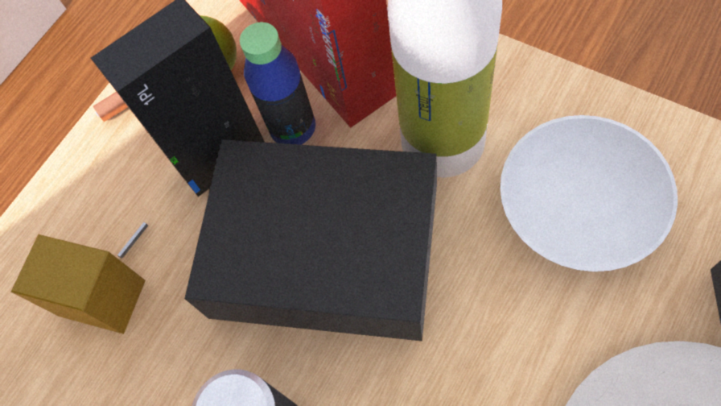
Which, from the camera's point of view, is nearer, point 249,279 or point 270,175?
point 249,279

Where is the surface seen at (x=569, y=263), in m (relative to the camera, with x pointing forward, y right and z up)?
(0.549, 0.165, -0.047)

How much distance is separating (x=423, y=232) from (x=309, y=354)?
13.9 cm

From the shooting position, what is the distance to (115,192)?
64.7 centimetres

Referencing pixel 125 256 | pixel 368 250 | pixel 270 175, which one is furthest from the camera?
pixel 125 256

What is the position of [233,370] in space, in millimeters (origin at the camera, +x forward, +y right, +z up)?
(435, -79, -105)

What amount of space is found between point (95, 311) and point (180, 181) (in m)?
0.15

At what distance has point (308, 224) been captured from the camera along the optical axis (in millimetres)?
545

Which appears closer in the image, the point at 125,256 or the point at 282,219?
the point at 282,219

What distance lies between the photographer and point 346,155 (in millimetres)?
567

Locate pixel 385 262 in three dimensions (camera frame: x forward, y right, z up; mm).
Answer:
(526, 19, -45)

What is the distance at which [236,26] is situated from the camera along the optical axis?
0.71 m

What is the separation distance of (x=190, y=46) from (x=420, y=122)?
18.1cm

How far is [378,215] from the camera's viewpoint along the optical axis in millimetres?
542

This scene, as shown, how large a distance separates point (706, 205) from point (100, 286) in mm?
497

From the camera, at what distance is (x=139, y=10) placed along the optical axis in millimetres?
1716

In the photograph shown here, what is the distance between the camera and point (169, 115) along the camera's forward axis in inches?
20.80

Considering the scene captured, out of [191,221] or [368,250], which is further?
[191,221]

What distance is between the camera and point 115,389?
1.877ft

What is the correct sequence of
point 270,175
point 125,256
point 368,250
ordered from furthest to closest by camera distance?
1. point 125,256
2. point 270,175
3. point 368,250

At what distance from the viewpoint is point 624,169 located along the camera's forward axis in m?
0.59

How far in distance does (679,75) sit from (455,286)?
3.760 feet

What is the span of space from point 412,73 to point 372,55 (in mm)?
102
